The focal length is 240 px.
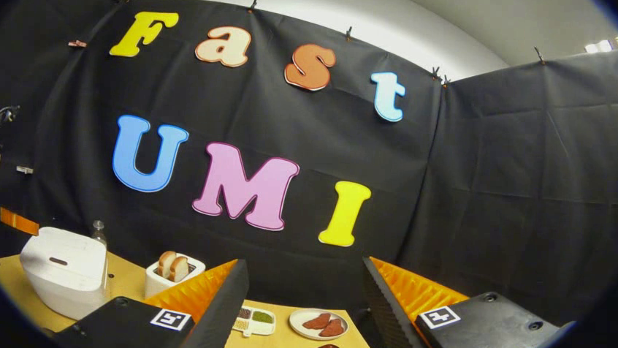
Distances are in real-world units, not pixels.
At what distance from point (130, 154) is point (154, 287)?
575 mm

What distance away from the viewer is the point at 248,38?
85.2 cm

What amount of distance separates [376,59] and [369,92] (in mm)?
257

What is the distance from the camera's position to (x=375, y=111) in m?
1.013

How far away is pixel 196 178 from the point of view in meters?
0.817

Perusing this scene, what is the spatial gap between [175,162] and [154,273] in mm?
479

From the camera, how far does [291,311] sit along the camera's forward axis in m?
0.725

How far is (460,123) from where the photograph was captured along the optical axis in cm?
97.1

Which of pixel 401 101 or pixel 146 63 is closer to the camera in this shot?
pixel 146 63

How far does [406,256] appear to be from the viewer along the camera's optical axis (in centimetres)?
94.4

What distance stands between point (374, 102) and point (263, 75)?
520mm

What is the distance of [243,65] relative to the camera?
0.859m

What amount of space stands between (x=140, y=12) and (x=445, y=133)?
5.468ft

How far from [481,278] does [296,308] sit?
70.4 centimetres

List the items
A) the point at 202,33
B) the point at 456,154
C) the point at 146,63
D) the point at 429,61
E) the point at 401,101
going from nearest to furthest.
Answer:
the point at 146,63, the point at 202,33, the point at 456,154, the point at 401,101, the point at 429,61

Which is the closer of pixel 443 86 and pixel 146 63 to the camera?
pixel 146 63

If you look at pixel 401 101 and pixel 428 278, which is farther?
pixel 401 101

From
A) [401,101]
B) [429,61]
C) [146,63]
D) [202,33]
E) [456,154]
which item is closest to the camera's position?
[146,63]

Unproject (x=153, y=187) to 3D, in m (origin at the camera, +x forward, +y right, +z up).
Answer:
(0.766, -0.601, -0.072)

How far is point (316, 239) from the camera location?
916mm

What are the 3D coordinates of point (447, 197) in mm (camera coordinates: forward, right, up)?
(915, 617, -128)

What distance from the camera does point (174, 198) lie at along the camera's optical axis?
795mm

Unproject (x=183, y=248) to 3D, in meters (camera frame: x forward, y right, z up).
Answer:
(0.799, -0.495, -0.351)
